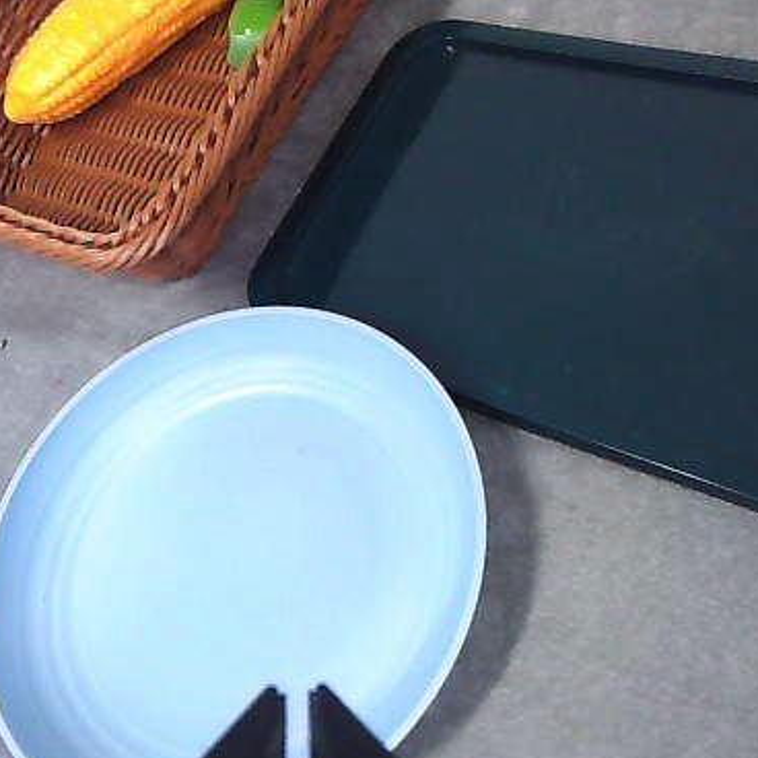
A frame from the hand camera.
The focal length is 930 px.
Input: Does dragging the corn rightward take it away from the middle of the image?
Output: no
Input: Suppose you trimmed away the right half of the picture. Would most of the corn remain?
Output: yes
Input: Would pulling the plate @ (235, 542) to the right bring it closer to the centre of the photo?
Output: yes
